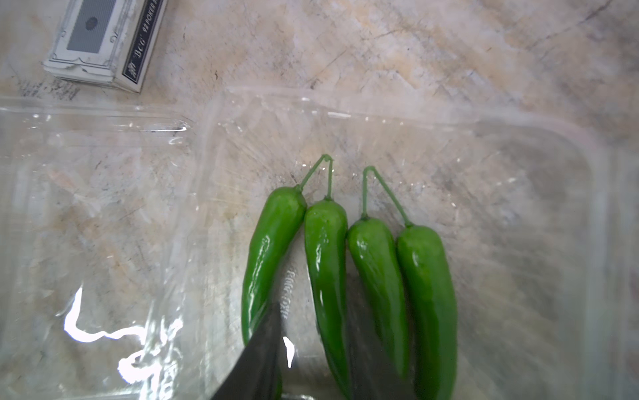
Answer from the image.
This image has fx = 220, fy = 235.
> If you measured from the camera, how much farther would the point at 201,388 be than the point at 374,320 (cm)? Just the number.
2.9
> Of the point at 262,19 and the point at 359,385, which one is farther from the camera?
point at 262,19
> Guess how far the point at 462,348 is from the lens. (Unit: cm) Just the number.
11.1
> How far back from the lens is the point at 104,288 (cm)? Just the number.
14.7
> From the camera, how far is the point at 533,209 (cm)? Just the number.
11.4
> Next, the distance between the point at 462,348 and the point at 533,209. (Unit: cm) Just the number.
7.5
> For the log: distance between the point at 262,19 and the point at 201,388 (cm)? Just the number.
22.0
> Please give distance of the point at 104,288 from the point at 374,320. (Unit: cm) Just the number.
17.2
